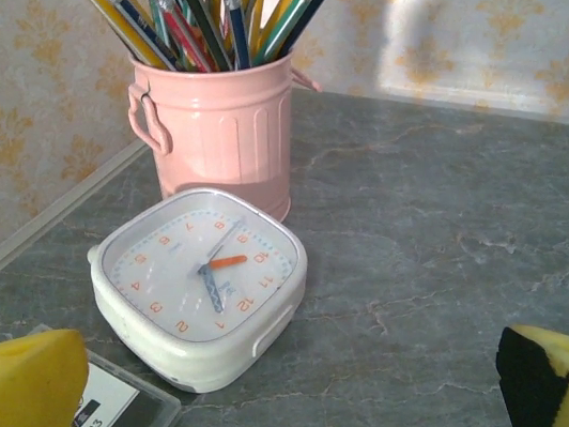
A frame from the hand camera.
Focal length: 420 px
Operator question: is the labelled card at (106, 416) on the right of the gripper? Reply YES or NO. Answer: NO.
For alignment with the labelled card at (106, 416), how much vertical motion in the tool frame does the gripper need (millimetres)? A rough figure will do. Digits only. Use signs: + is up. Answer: -86
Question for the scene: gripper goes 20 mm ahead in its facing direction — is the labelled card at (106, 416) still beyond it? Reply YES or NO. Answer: YES.
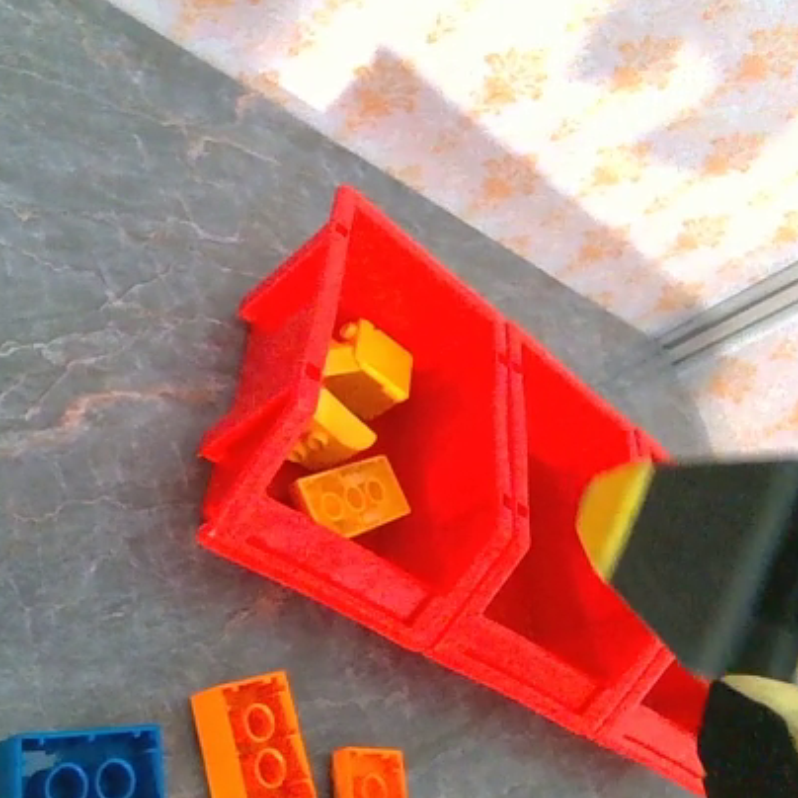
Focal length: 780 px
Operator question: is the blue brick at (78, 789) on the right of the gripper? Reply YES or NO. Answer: NO.
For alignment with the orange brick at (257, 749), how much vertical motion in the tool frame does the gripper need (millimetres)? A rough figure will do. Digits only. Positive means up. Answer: -155
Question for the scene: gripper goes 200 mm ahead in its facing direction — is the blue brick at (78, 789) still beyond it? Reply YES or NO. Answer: NO.
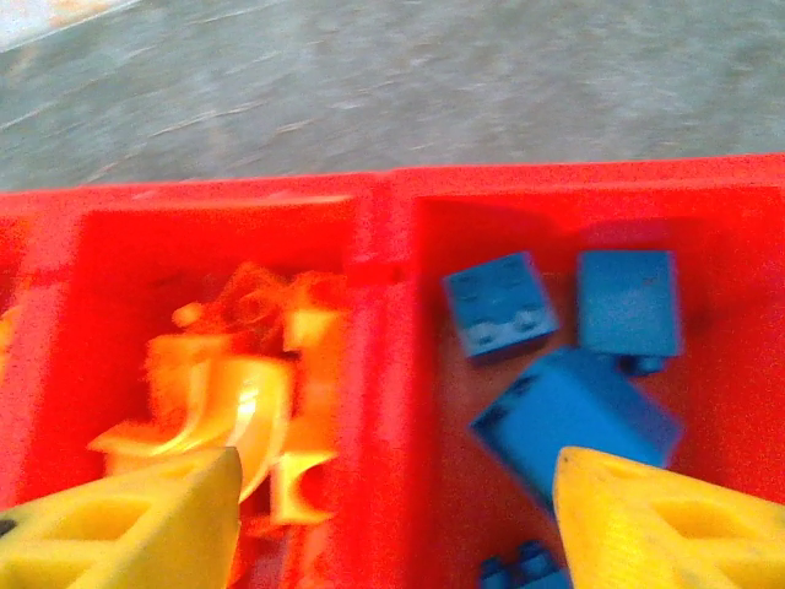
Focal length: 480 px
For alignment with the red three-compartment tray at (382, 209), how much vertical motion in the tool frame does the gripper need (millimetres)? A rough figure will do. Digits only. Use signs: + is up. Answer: 30
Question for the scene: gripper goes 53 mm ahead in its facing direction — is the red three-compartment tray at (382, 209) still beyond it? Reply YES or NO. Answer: YES.
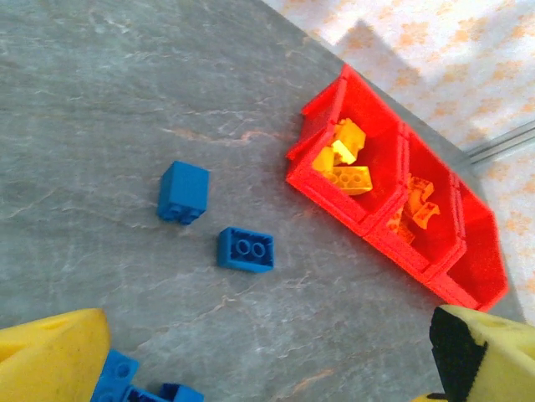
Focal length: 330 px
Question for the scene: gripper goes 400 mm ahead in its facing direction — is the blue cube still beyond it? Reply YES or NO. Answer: NO.
